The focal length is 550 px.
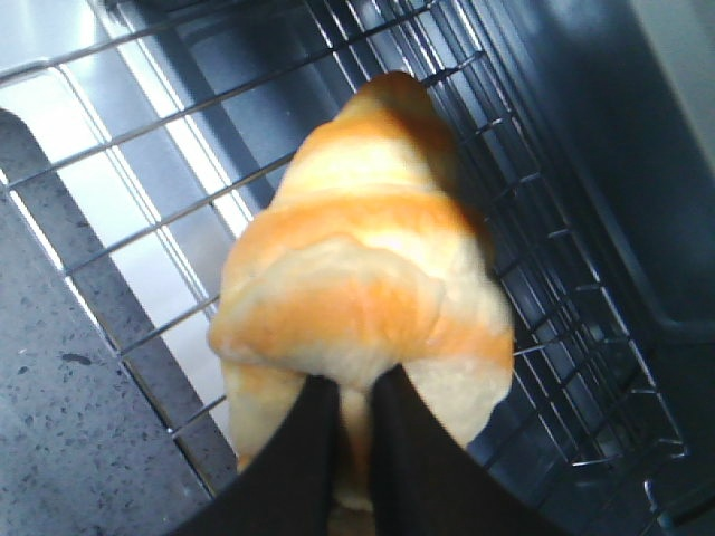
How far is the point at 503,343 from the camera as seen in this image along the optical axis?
131 millimetres

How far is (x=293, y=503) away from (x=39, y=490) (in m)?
0.155

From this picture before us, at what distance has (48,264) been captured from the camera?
19.3 cm

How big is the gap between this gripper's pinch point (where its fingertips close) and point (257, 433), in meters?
0.023

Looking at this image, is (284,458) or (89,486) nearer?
(284,458)

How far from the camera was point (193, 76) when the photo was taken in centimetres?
19.5

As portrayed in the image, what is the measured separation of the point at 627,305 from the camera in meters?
0.307

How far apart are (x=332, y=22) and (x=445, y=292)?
0.571 ft

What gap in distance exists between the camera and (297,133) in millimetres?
221

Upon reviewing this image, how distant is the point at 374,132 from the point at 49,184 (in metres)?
0.129

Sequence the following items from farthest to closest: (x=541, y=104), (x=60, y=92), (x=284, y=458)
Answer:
(x=541, y=104) > (x=60, y=92) > (x=284, y=458)

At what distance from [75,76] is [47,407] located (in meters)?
0.109

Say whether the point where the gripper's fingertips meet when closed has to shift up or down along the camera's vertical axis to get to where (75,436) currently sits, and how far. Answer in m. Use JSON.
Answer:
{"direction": "down", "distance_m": 0.029}

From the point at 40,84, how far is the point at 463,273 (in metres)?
0.138

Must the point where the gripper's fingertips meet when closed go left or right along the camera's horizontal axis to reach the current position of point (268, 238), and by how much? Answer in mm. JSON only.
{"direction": "left", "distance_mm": 21}

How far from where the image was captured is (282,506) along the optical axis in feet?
0.218

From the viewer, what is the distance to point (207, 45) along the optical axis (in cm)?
20.2

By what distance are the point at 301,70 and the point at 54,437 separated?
0.544 feet

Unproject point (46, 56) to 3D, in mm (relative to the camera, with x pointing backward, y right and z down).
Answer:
(-168, -96, -61)

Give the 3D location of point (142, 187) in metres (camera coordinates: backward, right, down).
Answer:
(-0.177, -0.071, -0.022)

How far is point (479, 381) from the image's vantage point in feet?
0.414

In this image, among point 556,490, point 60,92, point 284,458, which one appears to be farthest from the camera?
point 556,490

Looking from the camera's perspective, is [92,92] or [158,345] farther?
[158,345]

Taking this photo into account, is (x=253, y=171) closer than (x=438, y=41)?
Yes

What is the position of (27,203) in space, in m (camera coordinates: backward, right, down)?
(-0.193, -0.117, -0.018)

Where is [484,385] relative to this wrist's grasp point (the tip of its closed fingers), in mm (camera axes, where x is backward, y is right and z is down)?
(-10, 28, -2)

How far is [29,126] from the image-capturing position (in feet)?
0.537
